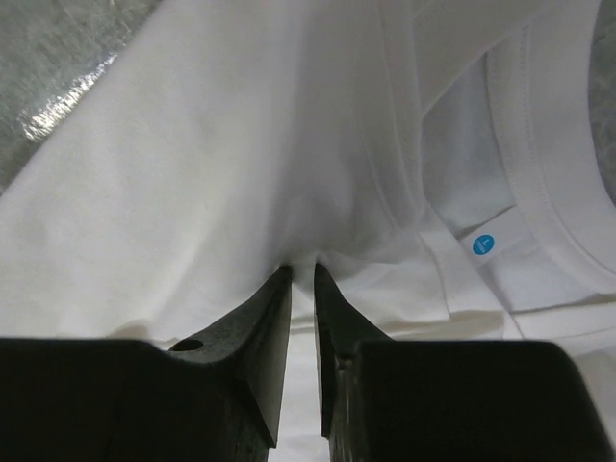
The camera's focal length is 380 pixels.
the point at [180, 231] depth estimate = 5.2 in
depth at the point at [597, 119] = 4.7 in
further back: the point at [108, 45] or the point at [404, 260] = the point at [404, 260]
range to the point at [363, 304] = 6.1 in
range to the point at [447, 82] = 4.3 in
